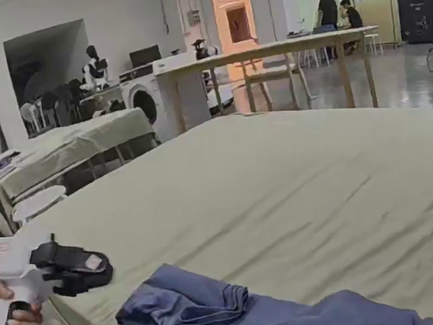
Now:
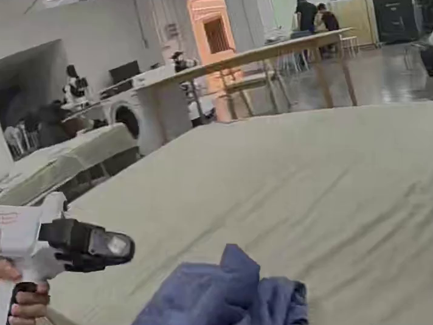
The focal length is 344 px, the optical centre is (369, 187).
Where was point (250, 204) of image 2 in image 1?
[269, 205]
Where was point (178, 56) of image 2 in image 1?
[199, 43]
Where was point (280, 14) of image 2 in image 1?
[303, 7]
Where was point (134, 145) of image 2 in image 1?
[150, 131]
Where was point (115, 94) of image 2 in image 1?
[134, 77]
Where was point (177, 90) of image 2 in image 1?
[196, 78]
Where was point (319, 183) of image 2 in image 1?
[341, 188]
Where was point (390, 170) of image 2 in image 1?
[414, 180]
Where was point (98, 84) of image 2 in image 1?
[117, 67]
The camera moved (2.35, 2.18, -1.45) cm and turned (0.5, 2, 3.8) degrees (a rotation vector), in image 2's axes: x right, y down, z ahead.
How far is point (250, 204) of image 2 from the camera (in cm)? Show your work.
Same point in image 1: (269, 205)
Lens distortion: small
Corrected for the turn = (269, 205) rotated by (-0.5, -2, -3.8) degrees = (257, 215)
Disparity in y = 215 − 204 = 11 px
Pixels from centre = 215 − 187 = 28 px
Depth = (focal length × move down − pixels from centre × move ahead) / disparity = (344 × 2.18 − 28 × (-1.45)) / 11 = (749.92 − (-40.6)) / 11 = 790.52 / 11 = 71.9 cm
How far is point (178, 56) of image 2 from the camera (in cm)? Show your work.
Same point in image 1: (199, 43)
Lens distortion: too large to triangulate
Depth ≈ 381.8 cm
